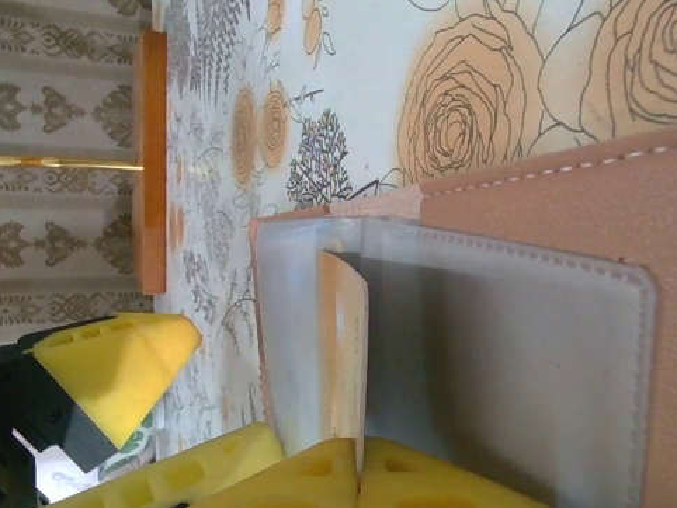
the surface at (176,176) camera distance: 0.398 metres.
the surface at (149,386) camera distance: 0.238 metres.
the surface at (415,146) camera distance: 0.108 metres.
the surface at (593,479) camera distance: 0.068 metres.
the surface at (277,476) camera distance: 0.076 metres.
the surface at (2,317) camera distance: 0.584 metres.
